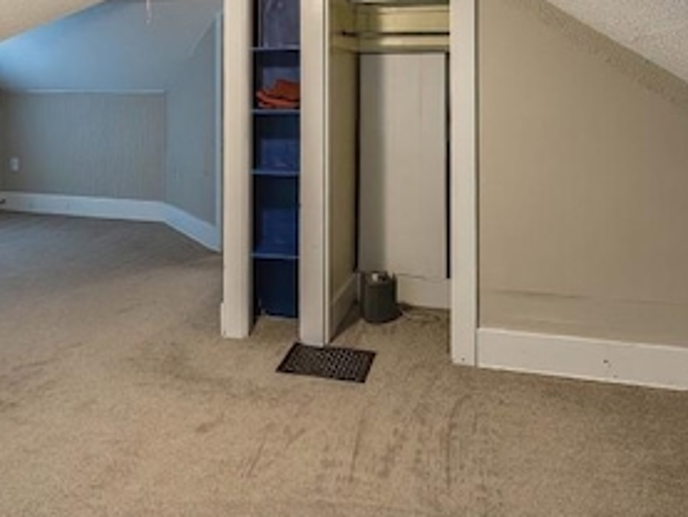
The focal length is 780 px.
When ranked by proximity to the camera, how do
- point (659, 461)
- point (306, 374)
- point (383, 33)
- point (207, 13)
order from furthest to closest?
point (207, 13), point (383, 33), point (306, 374), point (659, 461)

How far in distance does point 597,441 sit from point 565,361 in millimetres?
652

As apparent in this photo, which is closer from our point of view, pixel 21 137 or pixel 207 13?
pixel 207 13

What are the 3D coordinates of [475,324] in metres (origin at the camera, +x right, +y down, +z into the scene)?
(0.55, 0.27, 3.59)

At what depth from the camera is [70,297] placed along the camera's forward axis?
4404 mm

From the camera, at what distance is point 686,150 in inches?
131

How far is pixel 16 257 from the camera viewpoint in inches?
210

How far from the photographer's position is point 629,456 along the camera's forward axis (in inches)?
112

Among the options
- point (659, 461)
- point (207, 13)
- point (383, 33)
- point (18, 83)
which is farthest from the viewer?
point (18, 83)

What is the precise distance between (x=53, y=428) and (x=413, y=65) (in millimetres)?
2593

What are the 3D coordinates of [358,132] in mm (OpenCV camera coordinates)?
(72, -692, 4298)

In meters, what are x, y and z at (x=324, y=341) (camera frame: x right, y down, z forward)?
(-0.11, 0.38, 3.76)

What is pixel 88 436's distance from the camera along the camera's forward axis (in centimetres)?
272

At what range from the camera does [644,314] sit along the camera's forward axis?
11.4 ft

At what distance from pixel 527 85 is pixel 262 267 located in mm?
1607

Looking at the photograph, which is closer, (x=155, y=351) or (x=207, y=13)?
(x=155, y=351)

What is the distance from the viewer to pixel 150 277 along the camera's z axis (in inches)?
194

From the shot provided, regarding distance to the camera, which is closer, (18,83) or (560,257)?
(560,257)

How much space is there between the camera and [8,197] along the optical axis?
23.8 ft

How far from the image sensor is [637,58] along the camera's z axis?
333cm

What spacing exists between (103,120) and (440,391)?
481 centimetres

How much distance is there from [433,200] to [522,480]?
76.9 inches

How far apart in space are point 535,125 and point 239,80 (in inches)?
52.2
